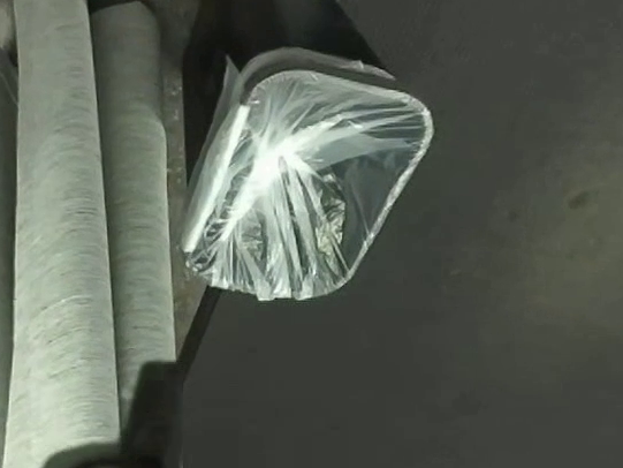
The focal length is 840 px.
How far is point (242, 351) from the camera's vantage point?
248.2cm

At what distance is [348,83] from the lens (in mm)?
1199

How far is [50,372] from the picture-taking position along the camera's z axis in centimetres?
77.4

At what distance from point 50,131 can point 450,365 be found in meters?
1.924

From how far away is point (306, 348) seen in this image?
99.45 inches

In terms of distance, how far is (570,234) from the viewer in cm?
240.6

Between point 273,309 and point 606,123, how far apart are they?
0.979 m

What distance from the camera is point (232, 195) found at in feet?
4.364

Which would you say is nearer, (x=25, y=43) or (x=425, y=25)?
(x=25, y=43)

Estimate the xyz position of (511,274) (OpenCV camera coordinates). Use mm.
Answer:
(568, 120, 2470)

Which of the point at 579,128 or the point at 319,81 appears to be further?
the point at 579,128

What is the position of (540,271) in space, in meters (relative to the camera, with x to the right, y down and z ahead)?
(0.653, 0.111, 2.490)

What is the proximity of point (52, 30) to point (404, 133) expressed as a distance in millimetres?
536

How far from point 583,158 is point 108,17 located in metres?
1.284

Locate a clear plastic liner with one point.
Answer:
(309, 187)

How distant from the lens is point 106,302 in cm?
85.9

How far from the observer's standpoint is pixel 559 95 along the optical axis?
205.2 centimetres

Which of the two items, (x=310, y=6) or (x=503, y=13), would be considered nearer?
(x=310, y=6)
